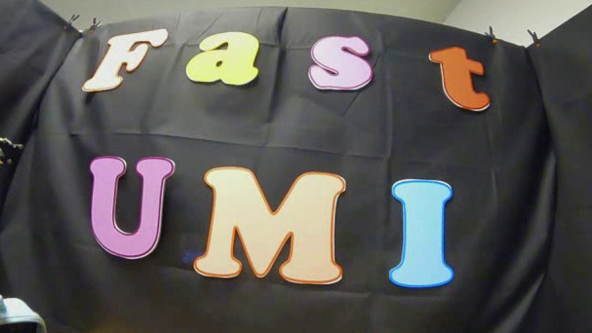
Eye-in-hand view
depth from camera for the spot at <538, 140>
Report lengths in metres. ~0.856 m.
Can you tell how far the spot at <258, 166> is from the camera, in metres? ~0.850 m.
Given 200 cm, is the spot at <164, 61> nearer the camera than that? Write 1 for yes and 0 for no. 1
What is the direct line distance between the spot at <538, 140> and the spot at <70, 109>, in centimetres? ~172.9 cm.
